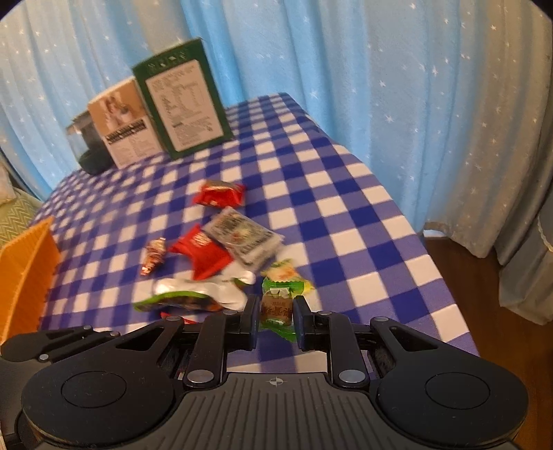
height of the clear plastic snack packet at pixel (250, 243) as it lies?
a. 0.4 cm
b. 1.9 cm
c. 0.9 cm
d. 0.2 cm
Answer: b
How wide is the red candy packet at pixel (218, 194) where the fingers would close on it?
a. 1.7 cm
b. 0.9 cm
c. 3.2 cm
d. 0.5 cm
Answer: c
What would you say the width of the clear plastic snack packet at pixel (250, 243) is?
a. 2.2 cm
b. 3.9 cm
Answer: b
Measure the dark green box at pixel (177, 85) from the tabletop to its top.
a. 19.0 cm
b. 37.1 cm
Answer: a
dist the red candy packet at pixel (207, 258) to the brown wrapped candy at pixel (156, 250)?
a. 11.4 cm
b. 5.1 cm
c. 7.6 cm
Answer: c
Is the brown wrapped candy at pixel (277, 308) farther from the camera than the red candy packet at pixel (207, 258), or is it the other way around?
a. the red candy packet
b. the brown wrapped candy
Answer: a
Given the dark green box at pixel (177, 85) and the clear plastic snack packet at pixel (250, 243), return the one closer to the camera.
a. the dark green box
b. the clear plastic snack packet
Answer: b
